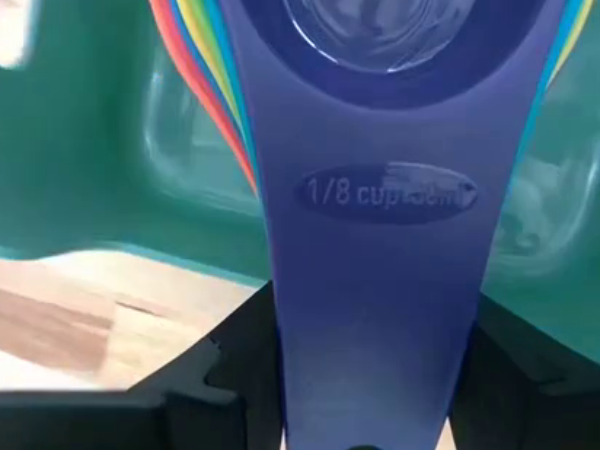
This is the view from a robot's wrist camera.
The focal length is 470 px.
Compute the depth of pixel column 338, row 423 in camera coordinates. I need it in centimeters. 8.4 centimeters
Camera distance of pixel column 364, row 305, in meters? 0.069 meters
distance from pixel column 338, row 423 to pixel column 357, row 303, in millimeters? 28 millimeters
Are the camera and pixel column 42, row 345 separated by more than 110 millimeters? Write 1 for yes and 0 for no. 1
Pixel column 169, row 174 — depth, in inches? 7.1 inches
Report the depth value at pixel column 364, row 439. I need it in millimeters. 86 millimeters
